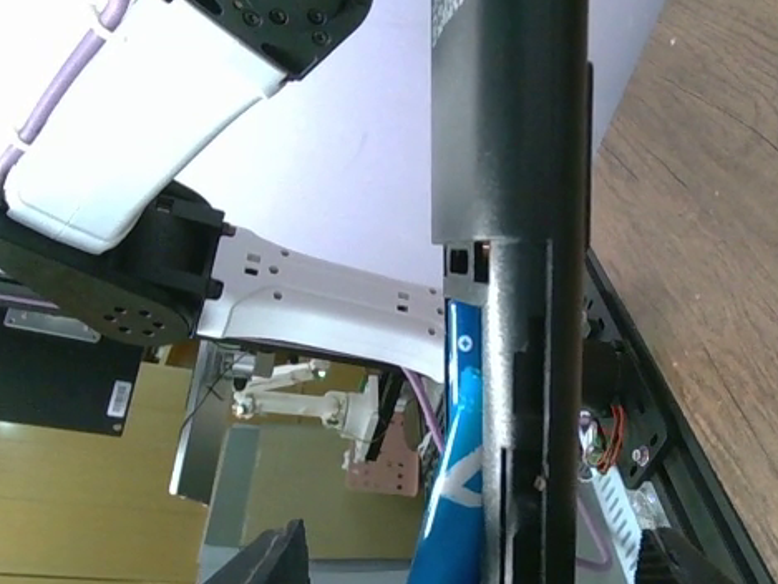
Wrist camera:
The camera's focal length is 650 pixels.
Query: Tell me if the upright remote located at [516, 266] is up or down from the battery located at [450, 521] in this photo.
Result: up
Query: Would the upright remote located at [516, 266] have to shift to the right or to the left to be centred horizontally in the shot?
Result: left
